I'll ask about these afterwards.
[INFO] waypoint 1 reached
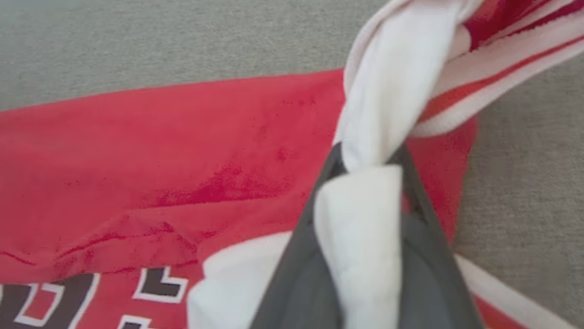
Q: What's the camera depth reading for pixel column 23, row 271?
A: About 7.9 inches
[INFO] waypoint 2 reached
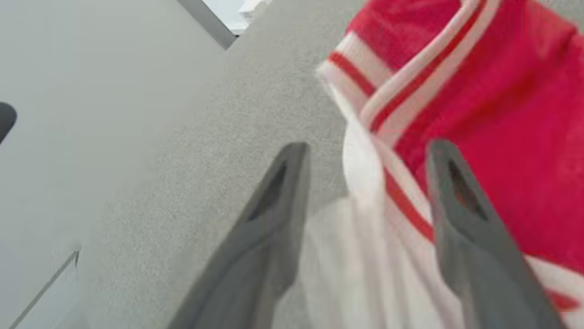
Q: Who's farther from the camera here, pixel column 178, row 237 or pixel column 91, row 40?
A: Pixel column 91, row 40
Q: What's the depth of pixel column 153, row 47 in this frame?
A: About 41.0 inches
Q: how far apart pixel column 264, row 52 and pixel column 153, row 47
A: About 26.7 inches
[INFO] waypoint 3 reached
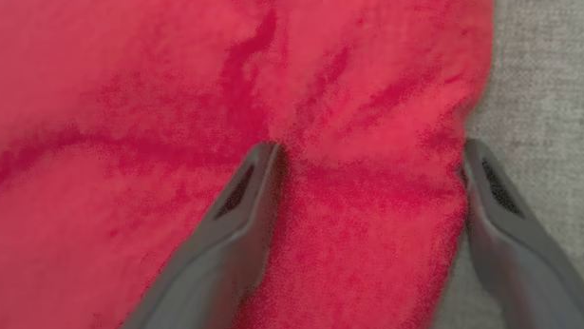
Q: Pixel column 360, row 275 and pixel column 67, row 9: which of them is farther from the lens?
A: Pixel column 67, row 9
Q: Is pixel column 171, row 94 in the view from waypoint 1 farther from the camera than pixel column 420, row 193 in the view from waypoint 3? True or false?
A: True
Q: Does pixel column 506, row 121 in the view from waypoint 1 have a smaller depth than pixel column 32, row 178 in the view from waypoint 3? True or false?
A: False
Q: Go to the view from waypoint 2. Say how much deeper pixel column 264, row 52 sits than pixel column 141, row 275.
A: About 4.2 inches
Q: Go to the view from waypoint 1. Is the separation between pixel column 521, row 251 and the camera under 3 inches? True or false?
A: False
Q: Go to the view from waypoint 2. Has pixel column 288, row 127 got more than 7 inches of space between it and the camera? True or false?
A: True
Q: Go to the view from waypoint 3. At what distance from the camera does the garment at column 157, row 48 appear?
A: About 4.1 inches
